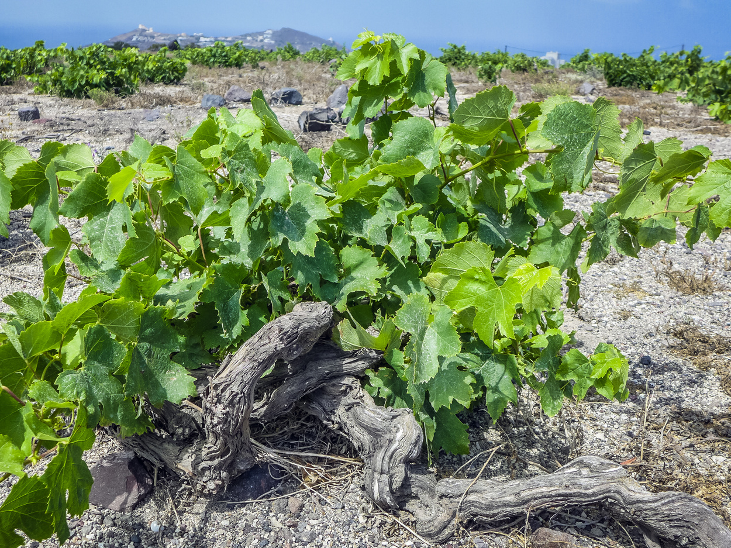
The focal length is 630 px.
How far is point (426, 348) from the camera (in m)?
0.79
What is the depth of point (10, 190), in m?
0.77
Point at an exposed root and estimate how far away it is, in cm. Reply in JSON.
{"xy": [403, 445], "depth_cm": 90.6}
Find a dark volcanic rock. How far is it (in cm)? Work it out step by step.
Pixel: (120, 482)
Endpoints: (90, 502), (142, 465)
Apparent size = √((142 - 90)² + (502 - 465)²) = 64 px
Actual size ≈ 10.1 cm
Depth = focal length × actual size / apparent size = 630 × 10.1 / 64 = 99.4 cm
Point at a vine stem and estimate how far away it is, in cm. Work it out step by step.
Pixel: (499, 156)
Endpoints: (441, 186), (559, 147)
Apparent size = √((559 - 441)² + (186 - 147)²) = 124 px
Actual size ≈ 16.1 cm
Depth = focal length × actual size / apparent size = 630 × 16.1 / 124 = 81.8 cm
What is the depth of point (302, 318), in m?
0.85
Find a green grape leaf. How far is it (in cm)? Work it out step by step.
Pixel: (69, 479)
Endpoints: (59, 541), (80, 416)
Apparent size = √((80 - 59)² + (541 - 416)²) = 127 px
Actual size ≈ 13.8 cm
Depth = focal length × actual size / apparent size = 630 × 13.8 / 127 = 68.5 cm
